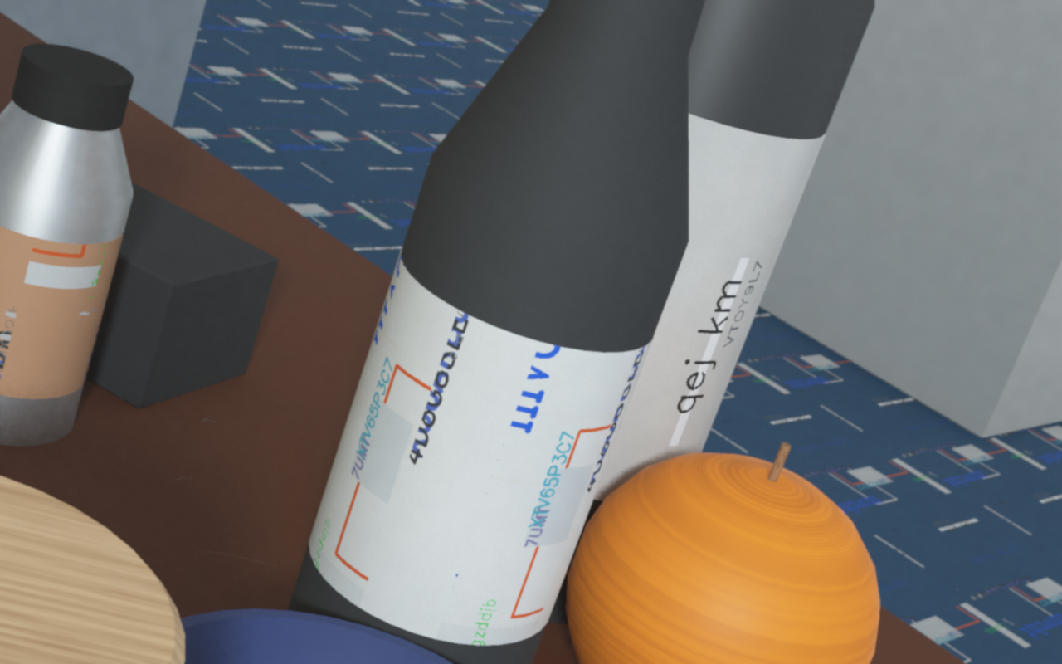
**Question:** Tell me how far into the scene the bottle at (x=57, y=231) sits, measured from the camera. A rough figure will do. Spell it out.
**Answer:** fifty-one centimetres

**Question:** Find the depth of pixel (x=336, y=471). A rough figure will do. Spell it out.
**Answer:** forty-four centimetres

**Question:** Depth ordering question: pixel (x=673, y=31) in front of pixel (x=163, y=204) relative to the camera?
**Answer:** yes

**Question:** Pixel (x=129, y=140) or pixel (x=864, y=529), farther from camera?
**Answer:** pixel (x=864, y=529)

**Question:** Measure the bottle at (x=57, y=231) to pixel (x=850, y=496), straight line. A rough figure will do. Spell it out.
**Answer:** two hundred fifty-one centimetres

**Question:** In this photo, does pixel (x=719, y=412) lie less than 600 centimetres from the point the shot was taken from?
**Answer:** yes

